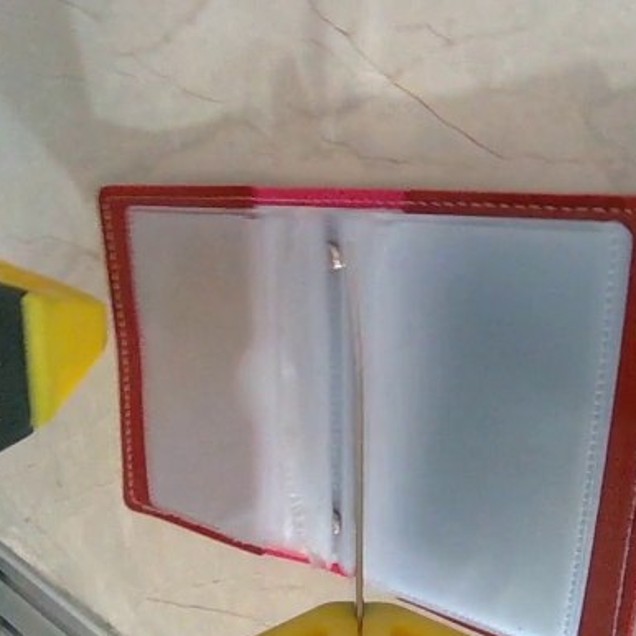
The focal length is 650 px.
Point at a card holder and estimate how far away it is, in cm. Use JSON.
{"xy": [516, 384], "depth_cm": 13.3}
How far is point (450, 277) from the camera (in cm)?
13.5
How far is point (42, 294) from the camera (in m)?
0.154
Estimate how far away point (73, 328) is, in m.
0.166
